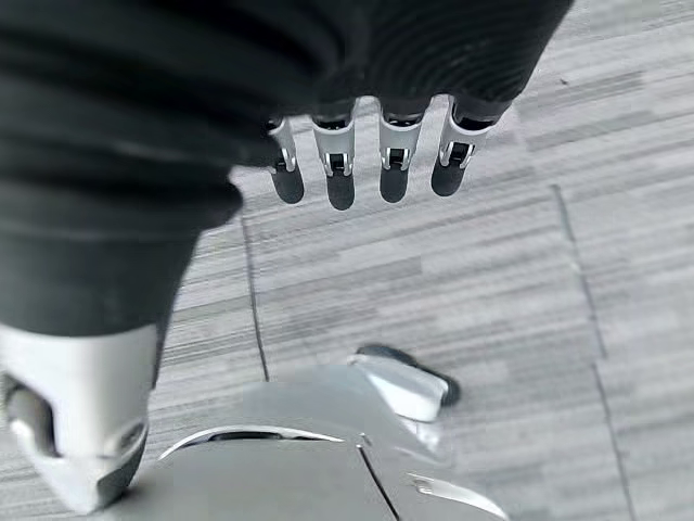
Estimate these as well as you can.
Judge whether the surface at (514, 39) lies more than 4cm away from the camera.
Yes.
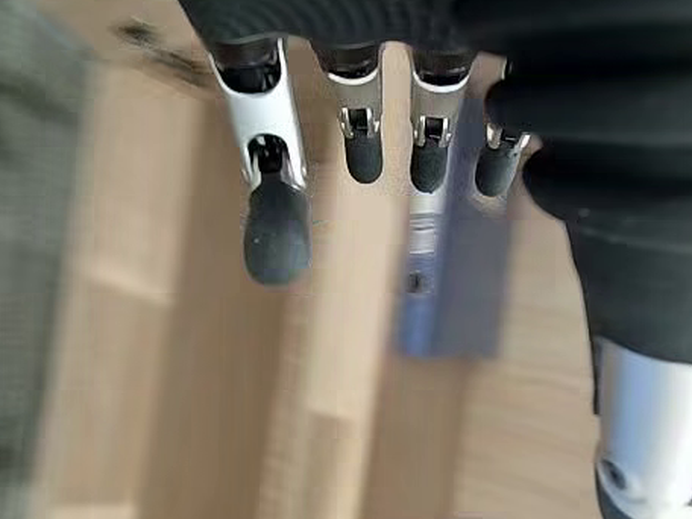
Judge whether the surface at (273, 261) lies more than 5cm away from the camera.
Yes.
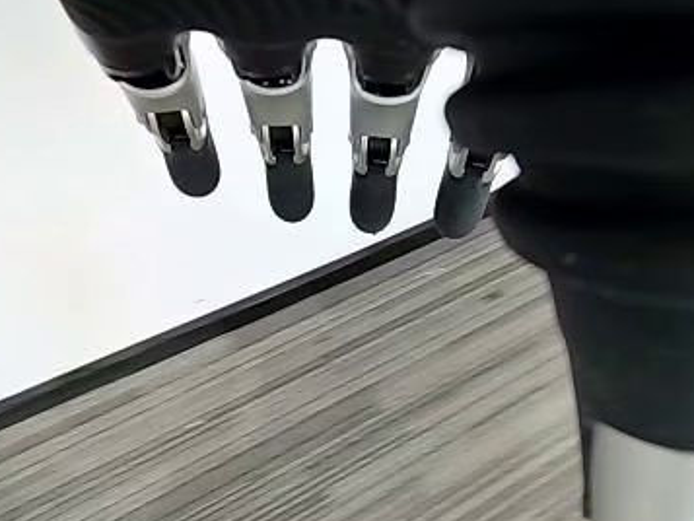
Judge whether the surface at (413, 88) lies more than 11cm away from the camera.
Yes.
